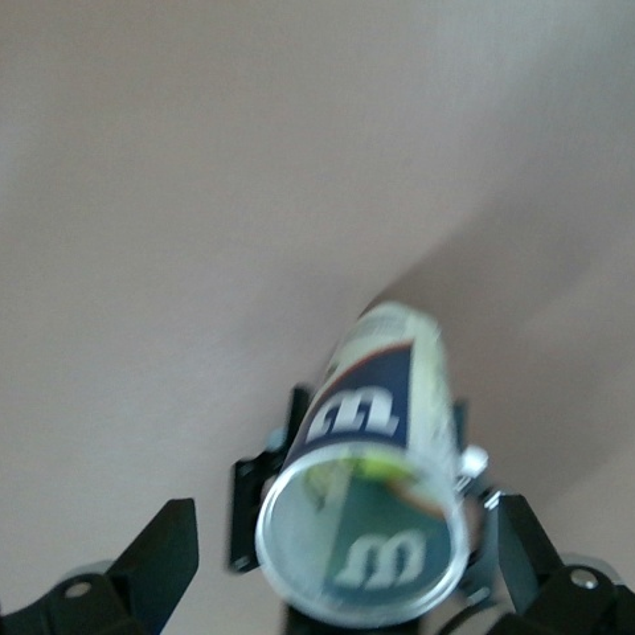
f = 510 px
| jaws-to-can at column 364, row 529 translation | Right 0 cm, down 2 cm, forward 3 cm |
